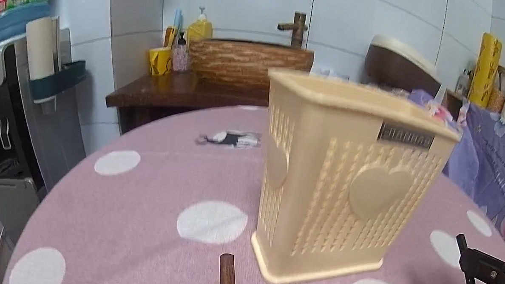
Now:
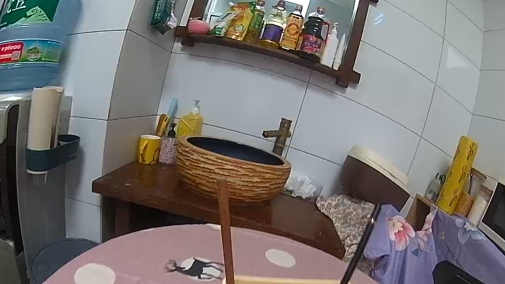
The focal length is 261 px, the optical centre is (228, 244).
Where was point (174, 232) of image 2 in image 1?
[200, 115]
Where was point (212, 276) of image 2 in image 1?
[250, 143]
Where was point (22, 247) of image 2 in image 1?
[42, 181]
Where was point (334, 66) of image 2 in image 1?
out of view
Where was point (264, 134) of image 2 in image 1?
[279, 27]
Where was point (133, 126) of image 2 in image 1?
[139, 42]
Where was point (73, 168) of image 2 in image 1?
[84, 95]
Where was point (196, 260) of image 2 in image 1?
[229, 133]
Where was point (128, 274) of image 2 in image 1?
[155, 152]
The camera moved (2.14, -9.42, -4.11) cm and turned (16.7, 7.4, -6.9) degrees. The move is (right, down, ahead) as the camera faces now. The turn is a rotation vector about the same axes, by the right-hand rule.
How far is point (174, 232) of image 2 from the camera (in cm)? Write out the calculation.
Same point in image 1: (200, 115)
Lens distortion: too large to triangulate
Depth by eye ~ 55.9 cm
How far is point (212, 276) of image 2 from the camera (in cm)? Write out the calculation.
Same point in image 1: (250, 143)
Lens distortion: too large to triangulate
Depth by eye ~ 46.2 cm
